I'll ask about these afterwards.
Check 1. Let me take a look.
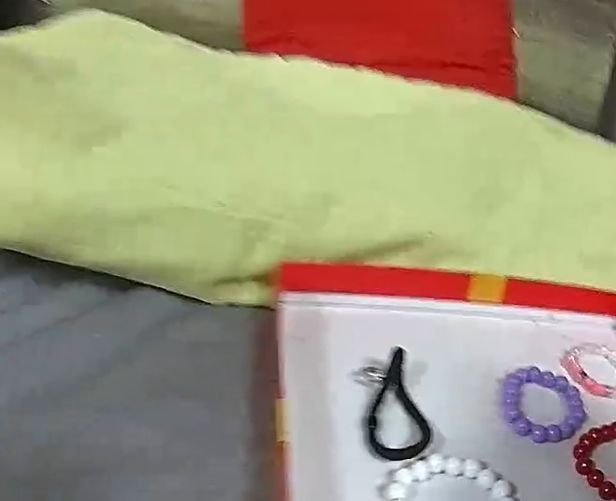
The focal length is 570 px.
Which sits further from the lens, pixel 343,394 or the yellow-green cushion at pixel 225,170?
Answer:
yellow-green cushion at pixel 225,170
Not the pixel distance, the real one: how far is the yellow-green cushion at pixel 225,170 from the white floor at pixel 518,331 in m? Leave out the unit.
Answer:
0.212
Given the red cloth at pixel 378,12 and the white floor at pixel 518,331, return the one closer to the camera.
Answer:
white floor
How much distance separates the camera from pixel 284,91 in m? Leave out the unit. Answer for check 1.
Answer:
0.478
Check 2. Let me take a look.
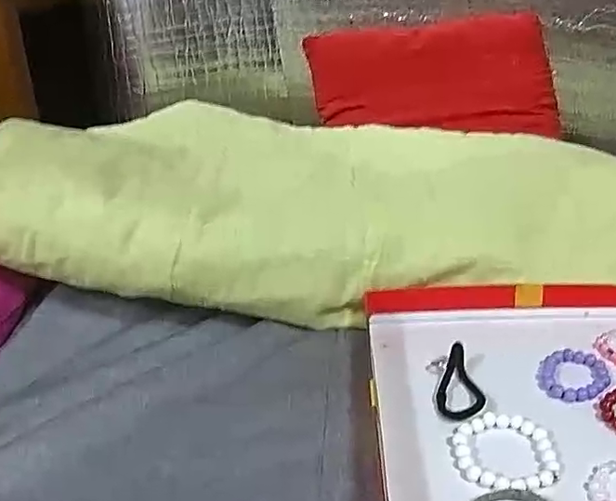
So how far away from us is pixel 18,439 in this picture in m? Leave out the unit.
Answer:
0.358
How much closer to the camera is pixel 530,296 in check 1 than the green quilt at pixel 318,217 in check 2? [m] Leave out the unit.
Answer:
0.095
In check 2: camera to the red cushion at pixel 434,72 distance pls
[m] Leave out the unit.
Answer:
0.907
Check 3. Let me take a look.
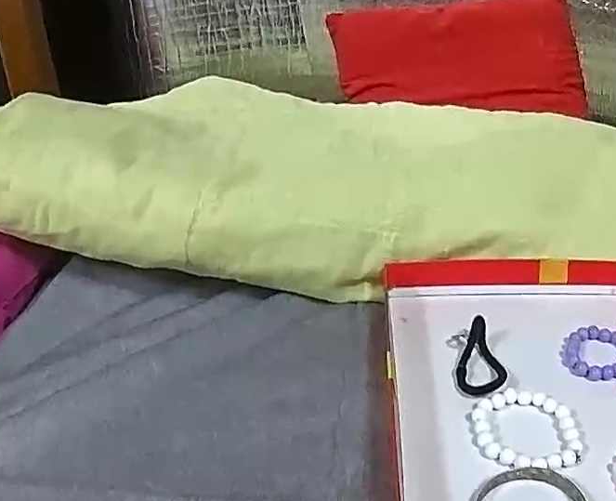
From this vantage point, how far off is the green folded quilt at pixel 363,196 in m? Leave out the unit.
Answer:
0.450
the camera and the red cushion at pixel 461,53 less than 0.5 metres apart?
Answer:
No.
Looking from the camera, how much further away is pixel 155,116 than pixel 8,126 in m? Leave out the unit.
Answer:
0.122
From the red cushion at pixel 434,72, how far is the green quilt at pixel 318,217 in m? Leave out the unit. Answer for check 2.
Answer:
0.556
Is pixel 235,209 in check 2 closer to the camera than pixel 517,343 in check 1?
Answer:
No.
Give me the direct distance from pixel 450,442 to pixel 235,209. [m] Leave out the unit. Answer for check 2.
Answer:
0.253
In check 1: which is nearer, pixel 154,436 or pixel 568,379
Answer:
pixel 154,436
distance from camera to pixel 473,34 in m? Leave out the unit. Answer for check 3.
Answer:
0.872
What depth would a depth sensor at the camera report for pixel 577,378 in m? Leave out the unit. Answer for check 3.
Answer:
0.338
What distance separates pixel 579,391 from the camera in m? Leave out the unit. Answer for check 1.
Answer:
0.313
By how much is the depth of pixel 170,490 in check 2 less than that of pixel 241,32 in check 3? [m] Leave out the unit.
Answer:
0.673
